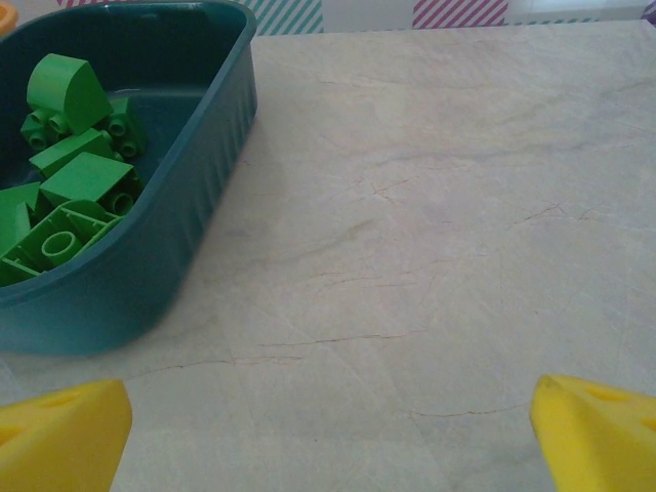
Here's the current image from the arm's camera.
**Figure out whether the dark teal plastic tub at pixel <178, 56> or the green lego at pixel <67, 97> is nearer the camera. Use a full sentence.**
Between the dark teal plastic tub at pixel <178, 56> and the green lego at pixel <67, 97>, the nearer to the camera turns out to be the green lego.

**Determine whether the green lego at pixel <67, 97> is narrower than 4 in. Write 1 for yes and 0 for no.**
1

